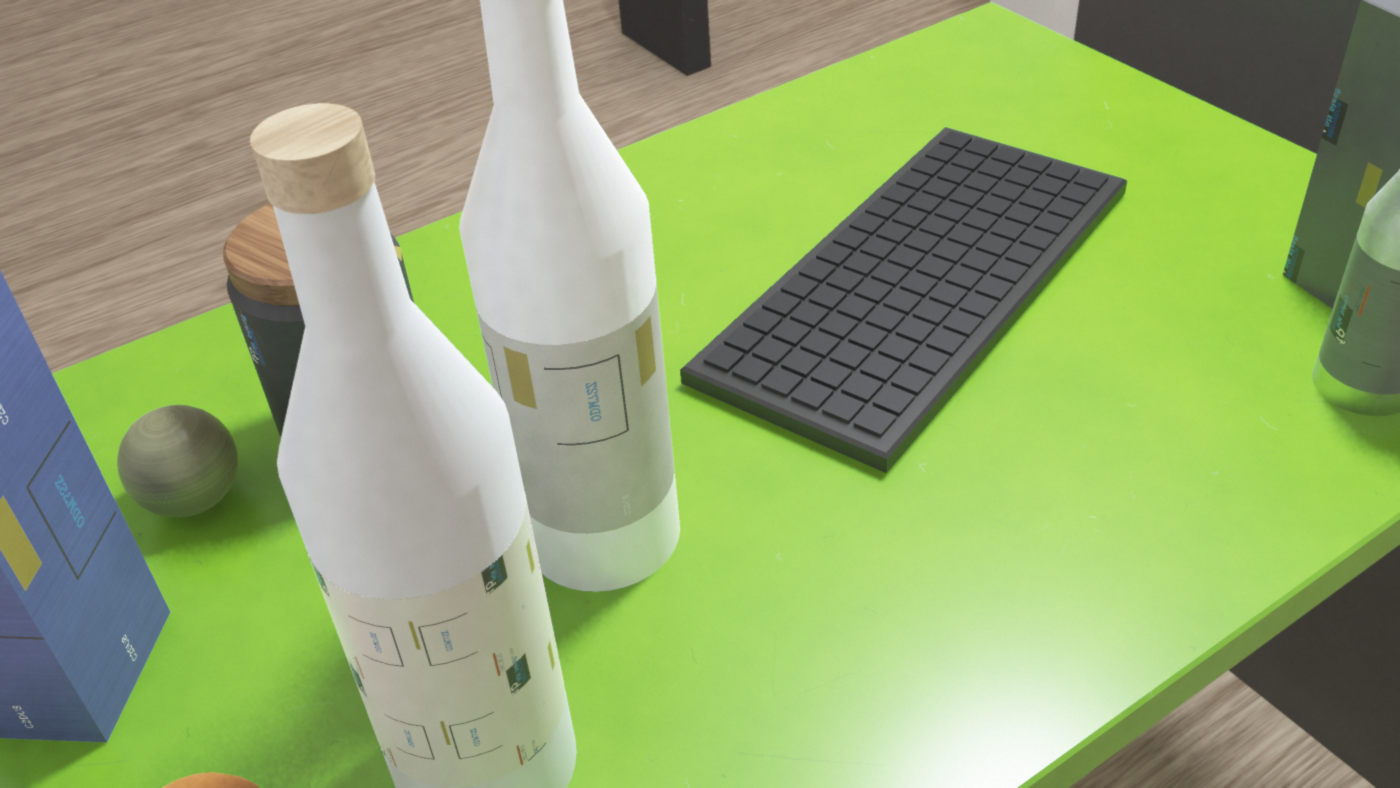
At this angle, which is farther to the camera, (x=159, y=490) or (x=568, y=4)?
(x=568, y=4)

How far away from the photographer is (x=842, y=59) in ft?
7.806

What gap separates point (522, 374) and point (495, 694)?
0.133 m

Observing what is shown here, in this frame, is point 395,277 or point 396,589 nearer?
point 395,277

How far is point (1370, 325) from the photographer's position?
25.72 inches

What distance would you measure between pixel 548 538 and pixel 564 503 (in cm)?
3.0

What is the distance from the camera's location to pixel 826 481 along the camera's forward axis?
0.671 meters

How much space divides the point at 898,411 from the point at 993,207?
7.83 inches

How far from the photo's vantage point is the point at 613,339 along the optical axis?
53.3 cm

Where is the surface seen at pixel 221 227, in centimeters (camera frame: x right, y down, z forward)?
(-75.1, -26.1, 208.0)

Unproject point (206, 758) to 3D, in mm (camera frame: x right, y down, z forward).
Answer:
(-211, 156, 567)

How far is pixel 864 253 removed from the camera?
2.596 ft

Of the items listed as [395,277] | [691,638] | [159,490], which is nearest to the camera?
[395,277]

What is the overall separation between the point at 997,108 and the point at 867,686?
0.510 meters

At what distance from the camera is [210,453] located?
0.651m

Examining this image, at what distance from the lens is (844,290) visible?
2.508ft

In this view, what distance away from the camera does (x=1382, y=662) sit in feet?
3.837
